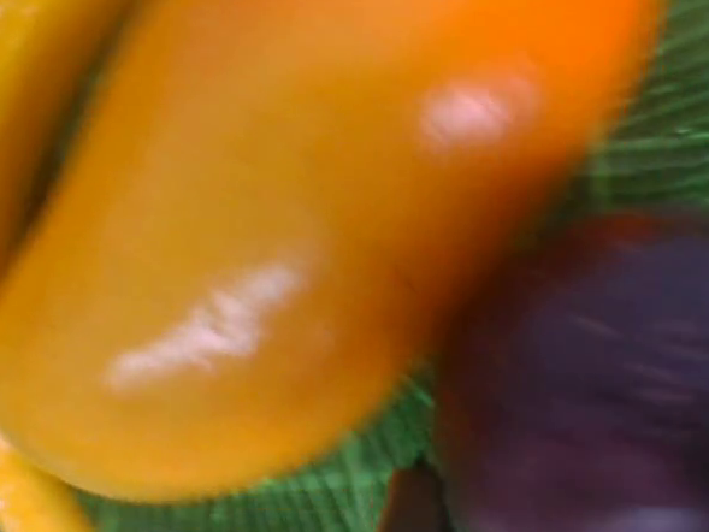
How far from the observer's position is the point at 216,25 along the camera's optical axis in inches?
5.90

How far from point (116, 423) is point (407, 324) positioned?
0.046 meters

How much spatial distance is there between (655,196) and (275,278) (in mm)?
76

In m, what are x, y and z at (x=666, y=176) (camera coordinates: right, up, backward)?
(0.054, 0.016, -0.190)

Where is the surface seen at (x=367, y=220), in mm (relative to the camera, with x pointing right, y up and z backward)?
(2, 6, -146)

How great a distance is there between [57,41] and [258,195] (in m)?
0.052

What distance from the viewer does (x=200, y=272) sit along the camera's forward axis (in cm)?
15.2

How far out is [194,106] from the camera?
0.150 meters

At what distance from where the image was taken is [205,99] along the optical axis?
14.9cm

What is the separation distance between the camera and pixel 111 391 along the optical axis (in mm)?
159

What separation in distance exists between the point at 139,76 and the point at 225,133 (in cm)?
1.9

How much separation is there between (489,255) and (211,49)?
0.048 meters

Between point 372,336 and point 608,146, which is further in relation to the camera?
point 608,146

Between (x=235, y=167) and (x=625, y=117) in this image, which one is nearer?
(x=235, y=167)

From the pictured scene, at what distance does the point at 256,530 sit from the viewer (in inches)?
8.08

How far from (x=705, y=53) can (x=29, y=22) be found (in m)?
0.112

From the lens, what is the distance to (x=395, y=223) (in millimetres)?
147

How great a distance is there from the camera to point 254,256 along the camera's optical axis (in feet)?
0.490

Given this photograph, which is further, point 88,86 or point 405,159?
point 88,86

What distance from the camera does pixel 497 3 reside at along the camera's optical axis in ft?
0.470

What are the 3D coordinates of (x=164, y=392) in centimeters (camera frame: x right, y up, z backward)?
(-2.8, -1.8, -15.7)
